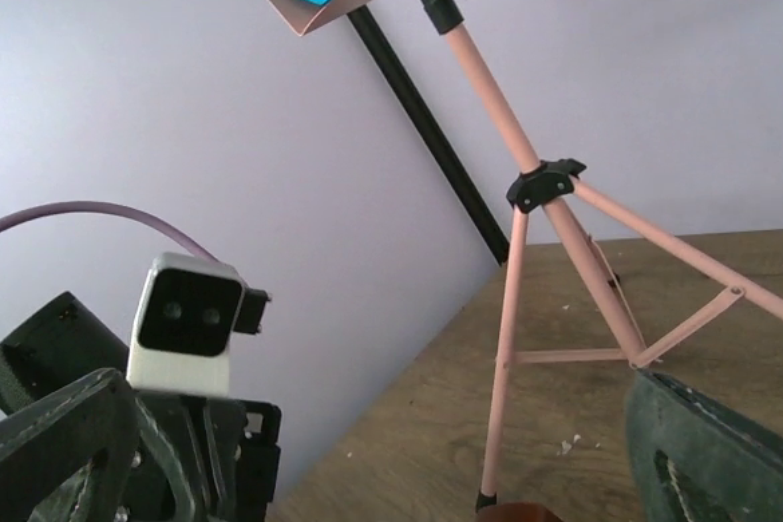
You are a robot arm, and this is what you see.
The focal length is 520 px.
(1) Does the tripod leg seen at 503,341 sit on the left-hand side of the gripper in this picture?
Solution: No.
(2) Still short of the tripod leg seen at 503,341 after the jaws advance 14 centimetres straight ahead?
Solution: Yes.
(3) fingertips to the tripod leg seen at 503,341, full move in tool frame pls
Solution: 11.6 centimetres to the right, 23.9 centimetres down, 31.7 centimetres forward.
